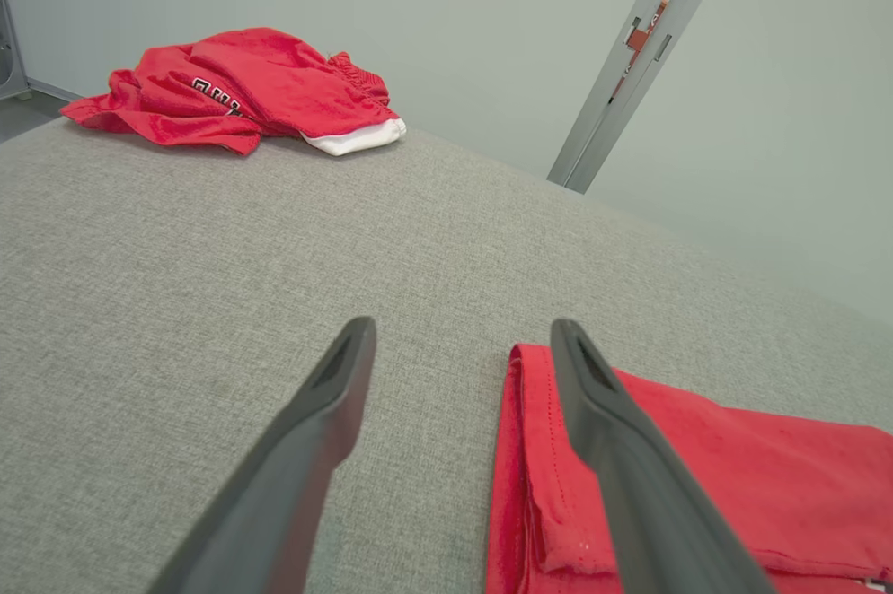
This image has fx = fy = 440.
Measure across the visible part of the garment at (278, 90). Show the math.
True size ≈ 23.2 cm
Opposite edges: (111, 89), (386, 92)
Size in the image = sqrt((386 - 111)^2 + (92 - 89)^2) = 275 px
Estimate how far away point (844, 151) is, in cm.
63.7
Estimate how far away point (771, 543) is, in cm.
17.6
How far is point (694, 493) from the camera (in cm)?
6.3
